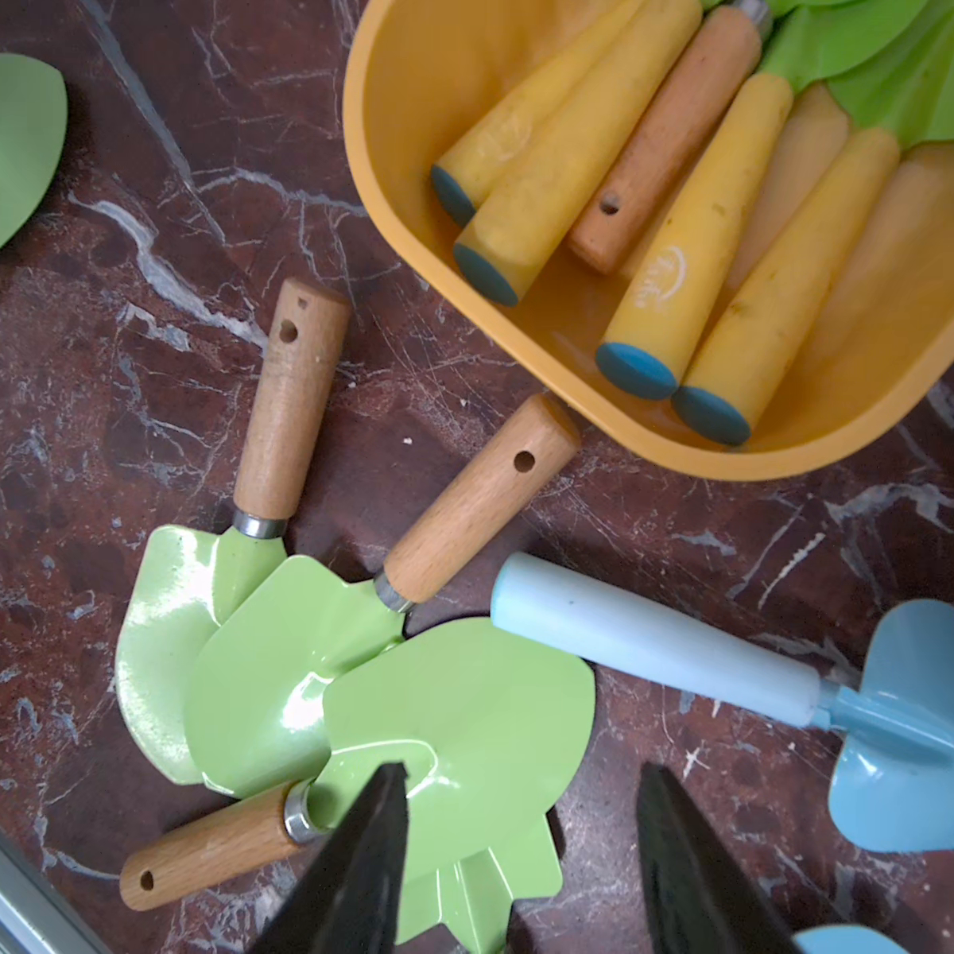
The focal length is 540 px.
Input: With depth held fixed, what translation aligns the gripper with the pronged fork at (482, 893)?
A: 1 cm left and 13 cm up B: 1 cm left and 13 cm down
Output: B: 1 cm left and 13 cm down
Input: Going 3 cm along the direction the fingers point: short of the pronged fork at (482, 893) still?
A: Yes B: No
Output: A: Yes
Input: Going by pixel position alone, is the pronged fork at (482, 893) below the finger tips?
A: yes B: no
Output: A: yes
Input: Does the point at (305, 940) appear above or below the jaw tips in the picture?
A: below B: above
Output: A: below
